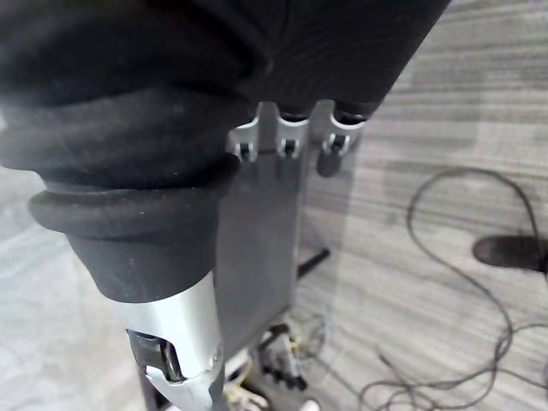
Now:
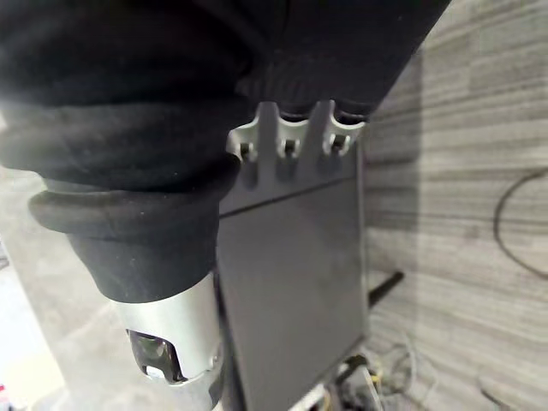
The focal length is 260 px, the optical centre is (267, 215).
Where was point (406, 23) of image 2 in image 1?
on the gripper
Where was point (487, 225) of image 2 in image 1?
[403, 213]
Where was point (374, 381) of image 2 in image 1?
[293, 347]
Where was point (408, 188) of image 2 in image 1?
[345, 172]
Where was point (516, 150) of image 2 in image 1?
[438, 147]
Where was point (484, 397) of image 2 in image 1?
[380, 361]
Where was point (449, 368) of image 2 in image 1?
[355, 336]
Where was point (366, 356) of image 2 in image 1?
[288, 325]
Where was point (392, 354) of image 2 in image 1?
[311, 323]
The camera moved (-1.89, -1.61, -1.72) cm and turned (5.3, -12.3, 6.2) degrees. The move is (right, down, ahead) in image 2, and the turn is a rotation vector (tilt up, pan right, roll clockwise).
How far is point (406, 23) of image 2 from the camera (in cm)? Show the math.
Match in image 1: it moves with the camera, so can't triangulate
Depth by eye ≈ 6.4 cm
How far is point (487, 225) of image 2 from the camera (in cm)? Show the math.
Match in image 1: (403, 213)
Lens distortion: small
Without the rotation = (403, 213) rotated by (-5.3, 12.3, -6.2) degrees = (485, 218)
Disparity in y = 218 - 225 = -7 px, too small to triangulate
Depth by eye ≈ 57.8 cm
